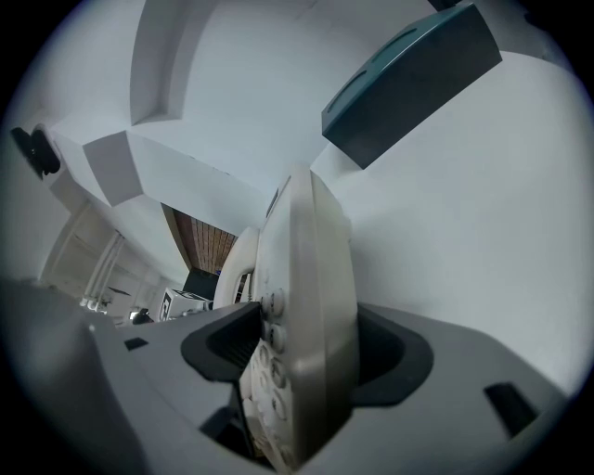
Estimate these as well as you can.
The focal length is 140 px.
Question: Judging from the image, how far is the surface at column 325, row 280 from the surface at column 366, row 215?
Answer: 10.4 cm

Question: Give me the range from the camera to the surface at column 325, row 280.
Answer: 6.6 cm

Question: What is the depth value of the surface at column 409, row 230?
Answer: 9.4 cm

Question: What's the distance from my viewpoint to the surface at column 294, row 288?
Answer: 6.1 cm

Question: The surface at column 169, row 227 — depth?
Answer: 85.5 cm

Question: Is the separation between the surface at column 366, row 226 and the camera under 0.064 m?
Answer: No

